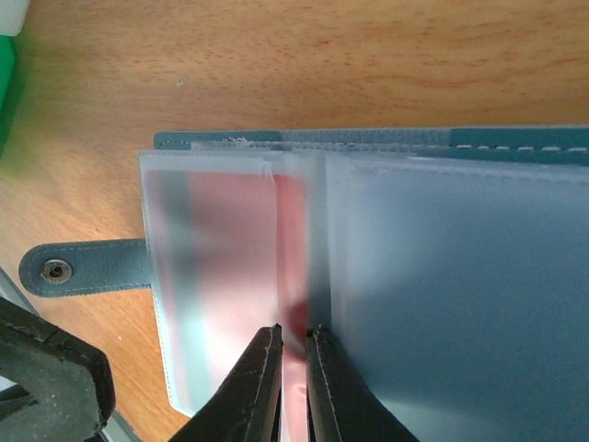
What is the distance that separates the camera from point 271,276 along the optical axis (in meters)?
0.091

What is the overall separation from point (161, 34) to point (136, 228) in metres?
0.081

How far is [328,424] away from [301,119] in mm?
64

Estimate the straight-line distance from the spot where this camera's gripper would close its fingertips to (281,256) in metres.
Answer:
0.026

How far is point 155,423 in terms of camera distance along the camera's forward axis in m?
0.194

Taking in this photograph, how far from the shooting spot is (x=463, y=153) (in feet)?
0.206

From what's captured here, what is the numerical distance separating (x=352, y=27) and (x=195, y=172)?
52mm

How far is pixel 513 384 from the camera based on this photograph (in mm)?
63

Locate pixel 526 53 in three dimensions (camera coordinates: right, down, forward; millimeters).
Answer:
(36, -25, 55)

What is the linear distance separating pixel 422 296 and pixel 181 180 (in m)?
0.068

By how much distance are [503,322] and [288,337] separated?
51 millimetres

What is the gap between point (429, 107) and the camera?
67 millimetres

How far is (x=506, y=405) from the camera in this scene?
64 millimetres

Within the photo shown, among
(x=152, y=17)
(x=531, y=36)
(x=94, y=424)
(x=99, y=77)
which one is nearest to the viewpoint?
(x=531, y=36)

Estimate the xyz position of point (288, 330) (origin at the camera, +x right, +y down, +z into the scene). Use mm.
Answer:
(-1, 29, 93)

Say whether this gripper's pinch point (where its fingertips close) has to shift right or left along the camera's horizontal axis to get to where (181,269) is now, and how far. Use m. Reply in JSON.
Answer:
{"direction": "left", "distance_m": 0.034}

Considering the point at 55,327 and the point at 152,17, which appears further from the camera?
the point at 152,17

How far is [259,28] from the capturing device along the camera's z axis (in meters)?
0.090

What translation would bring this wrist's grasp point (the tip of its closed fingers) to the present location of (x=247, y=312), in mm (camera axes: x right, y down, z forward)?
(-13, -8, 3)

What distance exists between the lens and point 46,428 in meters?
0.077

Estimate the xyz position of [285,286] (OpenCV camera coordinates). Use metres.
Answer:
(-0.002, 0.017, 0.090)

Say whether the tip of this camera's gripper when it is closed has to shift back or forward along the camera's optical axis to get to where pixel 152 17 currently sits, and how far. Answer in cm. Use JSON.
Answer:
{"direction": "forward", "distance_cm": 2.3}

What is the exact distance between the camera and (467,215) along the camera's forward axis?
61mm

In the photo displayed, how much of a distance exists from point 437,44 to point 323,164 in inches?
1.20

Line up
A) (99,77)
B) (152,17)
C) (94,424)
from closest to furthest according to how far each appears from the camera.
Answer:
(94,424), (152,17), (99,77)

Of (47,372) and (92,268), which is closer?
(47,372)
